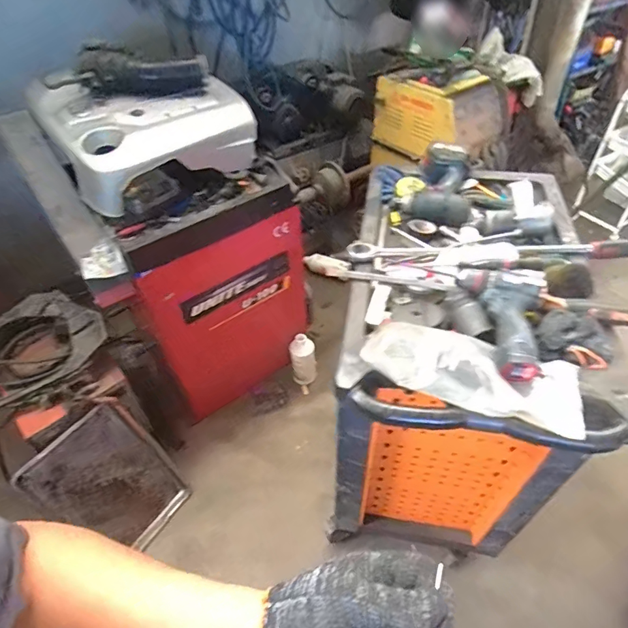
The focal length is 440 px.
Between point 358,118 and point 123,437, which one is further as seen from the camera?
point 358,118

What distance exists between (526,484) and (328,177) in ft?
3.792

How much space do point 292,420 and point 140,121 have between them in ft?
3.819

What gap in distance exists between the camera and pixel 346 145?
2.487 metres

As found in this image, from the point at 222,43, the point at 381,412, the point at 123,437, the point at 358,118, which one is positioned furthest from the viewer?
the point at 358,118

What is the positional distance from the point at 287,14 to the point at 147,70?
1270 millimetres

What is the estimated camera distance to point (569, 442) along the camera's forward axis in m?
0.621

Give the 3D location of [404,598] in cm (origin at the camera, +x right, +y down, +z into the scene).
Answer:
(6.1, 19.3, 29.8)

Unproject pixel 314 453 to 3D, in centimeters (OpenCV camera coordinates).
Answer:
(0.1, 54.4, 170.9)

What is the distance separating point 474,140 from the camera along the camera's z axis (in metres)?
1.937

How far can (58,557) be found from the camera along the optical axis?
1.173 feet

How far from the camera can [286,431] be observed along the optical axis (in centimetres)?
174.9

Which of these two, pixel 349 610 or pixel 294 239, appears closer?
pixel 349 610

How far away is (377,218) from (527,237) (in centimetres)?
33.0

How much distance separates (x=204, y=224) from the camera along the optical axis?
1246 mm

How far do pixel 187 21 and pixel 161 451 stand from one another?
1.686 meters

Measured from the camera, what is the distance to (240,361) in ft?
5.679

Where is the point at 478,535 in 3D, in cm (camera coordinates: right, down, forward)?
(45.2, 60.8, 120.3)

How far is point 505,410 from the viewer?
0.640 metres

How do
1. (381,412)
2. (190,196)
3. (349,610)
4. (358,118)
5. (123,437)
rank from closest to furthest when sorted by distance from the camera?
(349,610) → (381,412) → (190,196) → (123,437) → (358,118)

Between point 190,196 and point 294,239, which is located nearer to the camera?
point 190,196

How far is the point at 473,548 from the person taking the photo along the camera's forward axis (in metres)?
1.224

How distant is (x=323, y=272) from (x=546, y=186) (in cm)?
136.6
